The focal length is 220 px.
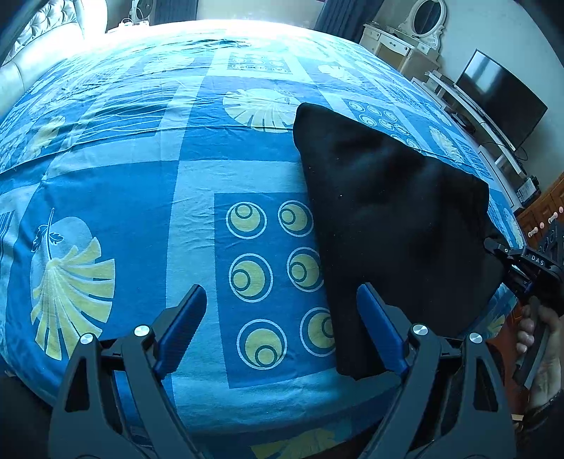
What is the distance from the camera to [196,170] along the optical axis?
7.57 inches

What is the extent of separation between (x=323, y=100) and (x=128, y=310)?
0.393 m

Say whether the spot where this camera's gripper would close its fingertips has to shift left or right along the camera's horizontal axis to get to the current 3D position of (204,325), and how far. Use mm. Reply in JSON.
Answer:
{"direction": "left", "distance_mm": 52}

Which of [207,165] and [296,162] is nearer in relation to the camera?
[207,165]

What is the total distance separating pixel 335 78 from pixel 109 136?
0.479m

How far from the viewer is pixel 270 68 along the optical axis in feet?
1.221

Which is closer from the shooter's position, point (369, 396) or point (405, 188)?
point (369, 396)

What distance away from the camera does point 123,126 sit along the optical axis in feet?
0.675

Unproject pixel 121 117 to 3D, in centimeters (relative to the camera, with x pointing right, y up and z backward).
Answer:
(-22.7, 15.7, -21.5)

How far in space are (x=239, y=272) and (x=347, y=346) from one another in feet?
0.300

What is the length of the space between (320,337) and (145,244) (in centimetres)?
15.1

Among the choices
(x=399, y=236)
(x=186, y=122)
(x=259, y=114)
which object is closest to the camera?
(x=399, y=236)

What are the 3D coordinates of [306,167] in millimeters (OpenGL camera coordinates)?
(22, 55, -190)

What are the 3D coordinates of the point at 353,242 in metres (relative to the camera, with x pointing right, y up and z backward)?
(0.051, -0.011, -0.150)

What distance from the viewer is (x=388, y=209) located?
0.164m

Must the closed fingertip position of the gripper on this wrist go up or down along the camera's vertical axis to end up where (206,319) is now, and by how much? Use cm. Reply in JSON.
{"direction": "down", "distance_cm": 2.7}

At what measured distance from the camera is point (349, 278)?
140 millimetres

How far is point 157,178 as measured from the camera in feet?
0.584

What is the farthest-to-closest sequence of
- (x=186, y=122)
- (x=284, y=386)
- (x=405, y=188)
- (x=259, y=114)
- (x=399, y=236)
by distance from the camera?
1. (x=259, y=114)
2. (x=186, y=122)
3. (x=405, y=188)
4. (x=399, y=236)
5. (x=284, y=386)

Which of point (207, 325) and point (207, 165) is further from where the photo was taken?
point (207, 165)

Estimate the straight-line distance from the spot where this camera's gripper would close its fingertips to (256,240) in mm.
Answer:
51

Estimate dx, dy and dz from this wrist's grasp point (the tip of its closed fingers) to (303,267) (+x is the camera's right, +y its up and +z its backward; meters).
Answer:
(0.017, 0.004, -0.037)

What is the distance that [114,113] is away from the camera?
0.709 ft

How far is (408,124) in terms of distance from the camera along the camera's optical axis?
37.8cm

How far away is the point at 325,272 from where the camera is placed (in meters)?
0.154

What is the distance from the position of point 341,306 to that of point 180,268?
0.381 ft

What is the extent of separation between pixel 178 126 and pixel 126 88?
0.213 metres
